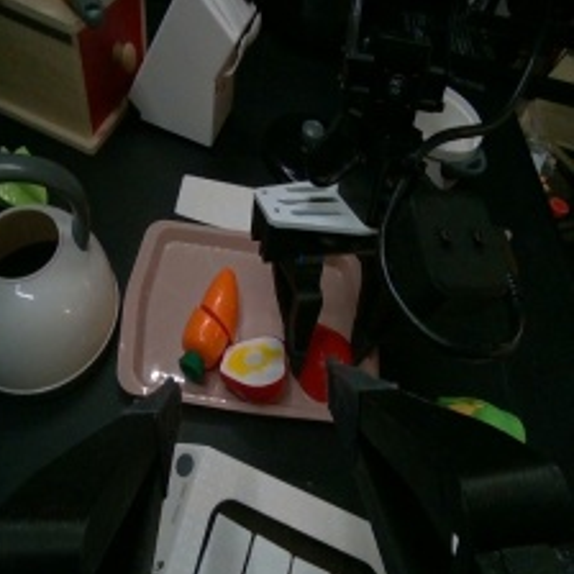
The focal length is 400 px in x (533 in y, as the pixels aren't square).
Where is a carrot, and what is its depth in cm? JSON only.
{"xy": [216, 308], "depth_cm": 31.8}
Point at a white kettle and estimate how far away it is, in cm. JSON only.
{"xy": [26, 298], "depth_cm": 26.8}
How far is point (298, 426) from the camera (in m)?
0.315
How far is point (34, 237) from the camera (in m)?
0.337
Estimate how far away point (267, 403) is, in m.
0.308
